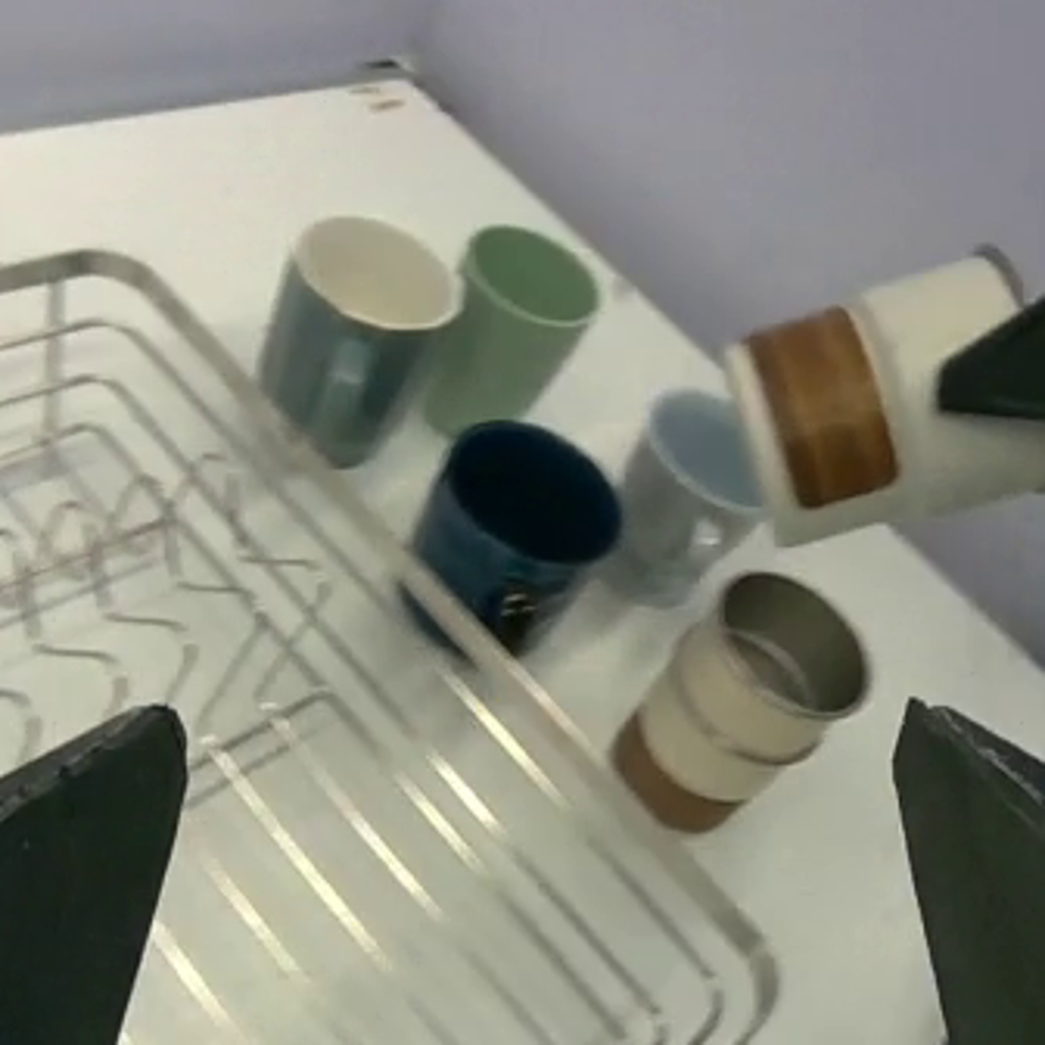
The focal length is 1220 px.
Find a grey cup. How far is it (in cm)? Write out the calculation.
Position in the image: (685, 489)
Edge pixels: (677, 605), (704, 392)
Apparent size = sqrt((704 - 677)^2 + (605 - 392)^2) = 215 px
True size ≈ 11.5 cm
Depth = focal length * true size / apparent size = 1220 * 11.5 / 215 = 65.3 cm
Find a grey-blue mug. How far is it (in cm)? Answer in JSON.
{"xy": [352, 340], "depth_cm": 54.5}
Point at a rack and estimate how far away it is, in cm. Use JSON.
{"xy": [48, 636], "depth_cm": 50.4}
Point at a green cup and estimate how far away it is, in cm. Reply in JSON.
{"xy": [524, 325], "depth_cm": 61.2}
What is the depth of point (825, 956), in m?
0.573
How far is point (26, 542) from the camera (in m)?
0.525
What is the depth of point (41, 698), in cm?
48.5
